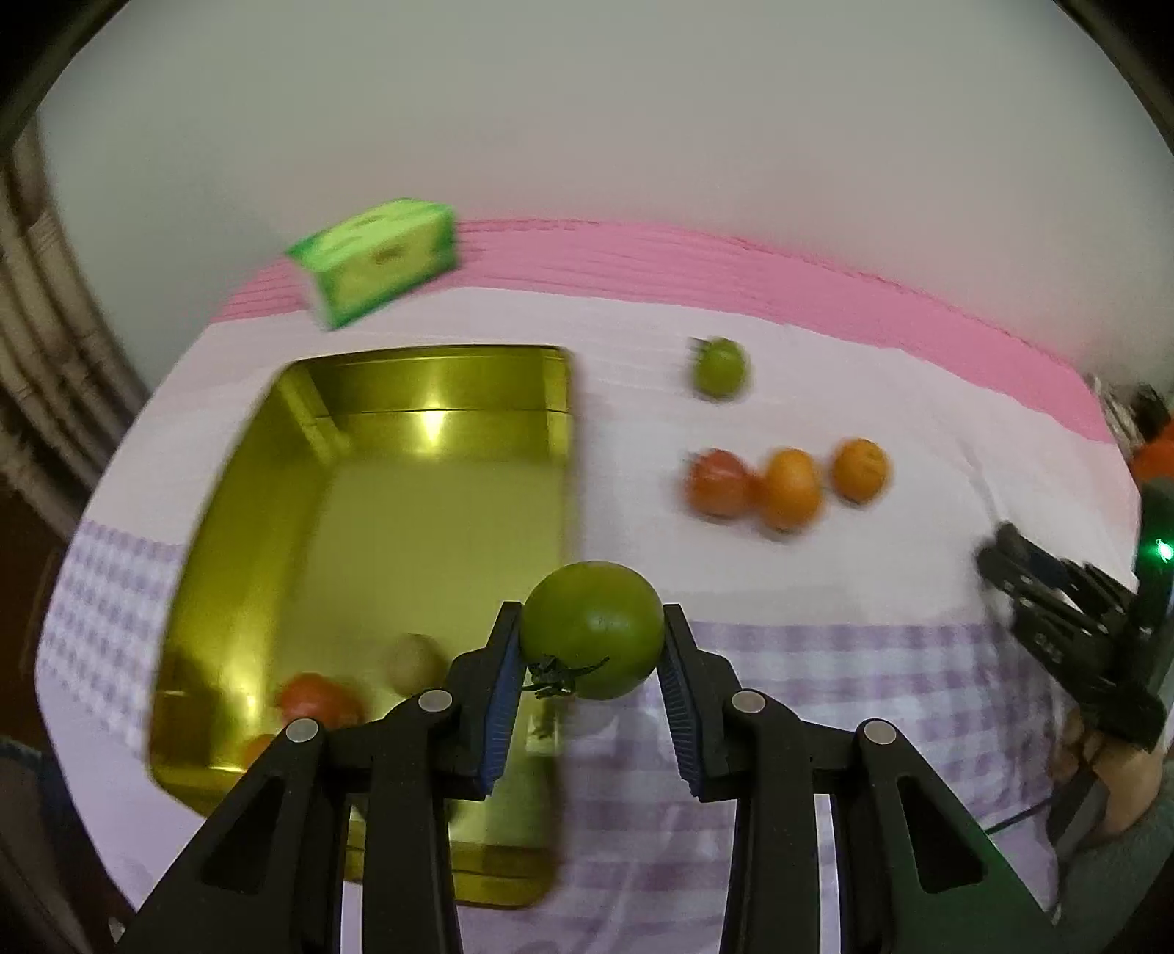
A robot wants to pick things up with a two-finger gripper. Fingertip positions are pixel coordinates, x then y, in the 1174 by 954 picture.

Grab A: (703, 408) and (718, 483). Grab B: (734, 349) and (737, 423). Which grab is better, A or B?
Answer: B

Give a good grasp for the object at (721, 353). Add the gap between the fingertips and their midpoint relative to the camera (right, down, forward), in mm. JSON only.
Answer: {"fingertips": [[679, 373], [754, 391]], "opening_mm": 48, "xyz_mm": [78, -69, 260]}

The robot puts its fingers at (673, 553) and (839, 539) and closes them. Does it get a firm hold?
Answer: No

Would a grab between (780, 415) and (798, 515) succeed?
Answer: No

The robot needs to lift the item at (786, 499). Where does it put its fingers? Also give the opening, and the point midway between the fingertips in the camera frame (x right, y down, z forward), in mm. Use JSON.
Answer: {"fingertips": [[749, 543], [750, 456]], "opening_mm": 52, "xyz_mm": [79, 0, 212]}

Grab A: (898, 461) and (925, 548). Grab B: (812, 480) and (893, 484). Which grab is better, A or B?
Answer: B

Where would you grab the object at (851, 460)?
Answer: [[816, 448], [889, 514]]

